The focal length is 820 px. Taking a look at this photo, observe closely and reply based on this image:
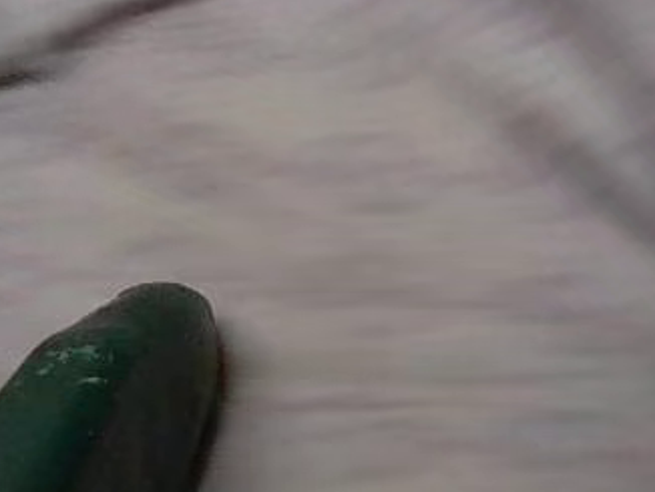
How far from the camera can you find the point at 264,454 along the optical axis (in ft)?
0.310

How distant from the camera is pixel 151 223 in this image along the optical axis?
116mm

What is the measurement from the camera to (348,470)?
0.091 meters

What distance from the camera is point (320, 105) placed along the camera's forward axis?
12.2 cm

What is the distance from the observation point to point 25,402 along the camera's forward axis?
0.222 ft

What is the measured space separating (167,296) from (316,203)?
0.098 ft

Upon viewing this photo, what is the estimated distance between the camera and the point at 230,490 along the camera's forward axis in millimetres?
92

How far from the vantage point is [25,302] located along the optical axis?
110mm

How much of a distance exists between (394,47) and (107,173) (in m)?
0.046

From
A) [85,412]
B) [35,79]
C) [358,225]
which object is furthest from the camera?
[35,79]

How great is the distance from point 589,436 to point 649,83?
1.90 inches

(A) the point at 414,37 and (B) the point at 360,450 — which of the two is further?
(A) the point at 414,37

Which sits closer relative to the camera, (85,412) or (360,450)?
(85,412)

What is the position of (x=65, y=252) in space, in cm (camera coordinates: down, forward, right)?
(0.1, 11.4, -3.5)

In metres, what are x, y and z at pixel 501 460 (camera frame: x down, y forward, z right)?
(0.024, 0.089, 0.019)

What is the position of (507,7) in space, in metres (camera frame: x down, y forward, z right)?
(-0.035, 0.120, 0.027)

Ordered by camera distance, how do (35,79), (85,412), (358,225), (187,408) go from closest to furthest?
(85,412) < (187,408) < (358,225) < (35,79)

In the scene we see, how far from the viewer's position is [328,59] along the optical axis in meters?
0.127

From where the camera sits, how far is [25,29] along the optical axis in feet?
0.442

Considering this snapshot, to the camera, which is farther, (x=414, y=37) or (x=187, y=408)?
(x=414, y=37)

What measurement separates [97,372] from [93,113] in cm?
6.9

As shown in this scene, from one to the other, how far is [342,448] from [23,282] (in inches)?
1.94

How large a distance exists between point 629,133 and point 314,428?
0.184ft
